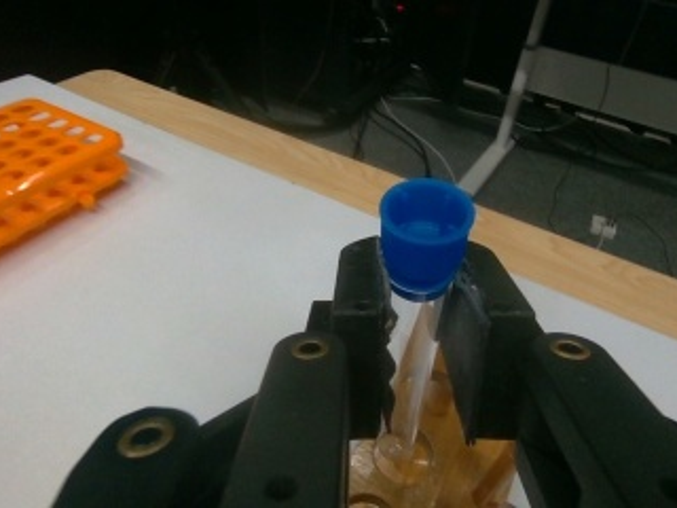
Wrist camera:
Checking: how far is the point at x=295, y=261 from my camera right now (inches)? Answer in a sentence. The camera is separated from the point at x=295, y=261 by 14.3 inches.
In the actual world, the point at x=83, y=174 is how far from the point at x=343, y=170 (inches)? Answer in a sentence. The distance of the point at x=83, y=174 from the point at x=343, y=170 is about 9.5 inches.
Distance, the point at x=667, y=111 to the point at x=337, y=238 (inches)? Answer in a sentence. The vector from the point at x=667, y=111 to the point at x=337, y=238 has a length of 56.6 inches.
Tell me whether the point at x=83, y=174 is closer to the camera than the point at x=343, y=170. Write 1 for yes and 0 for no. 1
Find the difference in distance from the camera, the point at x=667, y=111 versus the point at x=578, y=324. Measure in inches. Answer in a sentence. How much farther the point at x=667, y=111 is than the point at x=578, y=324 from the camera: 39.5 inches.
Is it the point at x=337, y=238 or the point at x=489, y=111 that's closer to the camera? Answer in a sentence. Between the point at x=337, y=238 and the point at x=489, y=111, the one more in the foreground is the point at x=337, y=238.
